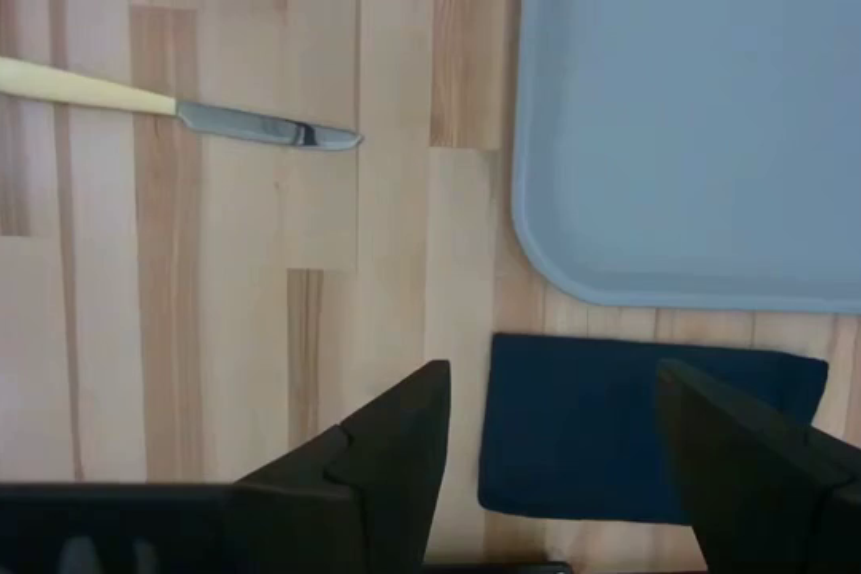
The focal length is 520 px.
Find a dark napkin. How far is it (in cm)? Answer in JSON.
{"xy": [646, 423], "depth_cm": 35.0}
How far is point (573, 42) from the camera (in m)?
0.326
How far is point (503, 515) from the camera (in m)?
0.356
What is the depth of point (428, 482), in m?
0.087
